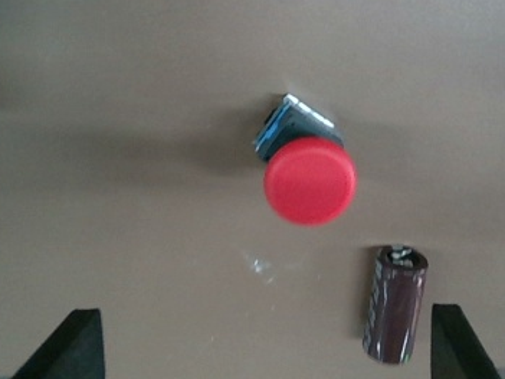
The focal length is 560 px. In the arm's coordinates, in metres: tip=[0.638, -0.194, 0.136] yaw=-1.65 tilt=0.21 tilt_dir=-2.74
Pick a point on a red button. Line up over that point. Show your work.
Red button: pixel (311, 177)
Going straight down, the gripper lands at: (259, 153)
Error right in the picture: about 0.020 m
Error up in the picture: about 0.016 m (measured parallel to the ground, though from here the point appears below the landing spot)
Picture right, in the arm's axes = (cos(yaw), sin(yaw)) = (cos(-1.65), sin(-1.65)) = (-0.079, -0.997)
Picture up, in the arm's axes = (-sin(yaw), cos(yaw)) = (0.997, -0.079)
Move = error right * picture right + error up * picture up = 0.020 * (-0.079, -0.997) + 0.016 * (0.997, -0.079) = (0.014, -0.021) m
Target = tip + move = (0.638, -0.194) + (0.014, -0.021) = (0.652, -0.215) m
Length of the move = sqrt(0.014^2 + (-0.021)^2) = 0.025 m
Lined up before moving (within 0.02 m)? 0.025 >= 0.02, so no
